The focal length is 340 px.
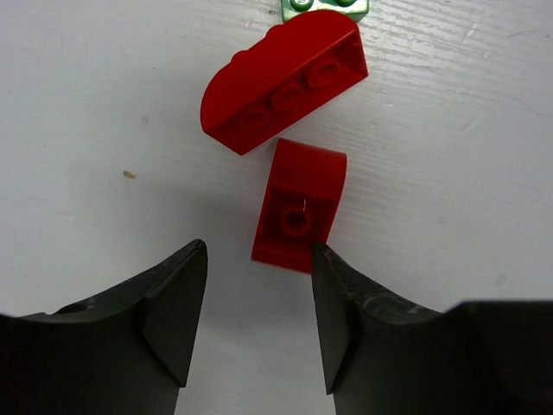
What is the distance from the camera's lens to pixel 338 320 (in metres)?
0.087

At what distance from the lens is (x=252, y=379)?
217 millimetres

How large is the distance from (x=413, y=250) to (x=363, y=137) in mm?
65

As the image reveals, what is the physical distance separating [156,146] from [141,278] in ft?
0.283

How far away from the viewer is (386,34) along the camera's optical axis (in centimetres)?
14.0

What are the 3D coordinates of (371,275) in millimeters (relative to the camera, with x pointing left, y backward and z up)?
(-55, -181, -35)

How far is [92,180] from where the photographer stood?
0.575 ft

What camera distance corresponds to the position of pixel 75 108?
162mm

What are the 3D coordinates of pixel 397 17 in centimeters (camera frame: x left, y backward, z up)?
(-5.2, -13.7, 7.9)

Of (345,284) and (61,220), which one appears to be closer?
(345,284)

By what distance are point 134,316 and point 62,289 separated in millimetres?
164

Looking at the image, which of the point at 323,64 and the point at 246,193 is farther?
the point at 246,193

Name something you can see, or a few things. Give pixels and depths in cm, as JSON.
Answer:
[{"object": "small red brick", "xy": [298, 207], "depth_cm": 14.7}]

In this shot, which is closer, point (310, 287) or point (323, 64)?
point (323, 64)

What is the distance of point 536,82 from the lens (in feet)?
0.464

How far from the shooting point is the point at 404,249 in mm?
174

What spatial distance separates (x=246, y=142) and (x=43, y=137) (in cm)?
10.6

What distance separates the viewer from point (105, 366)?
0.061 metres
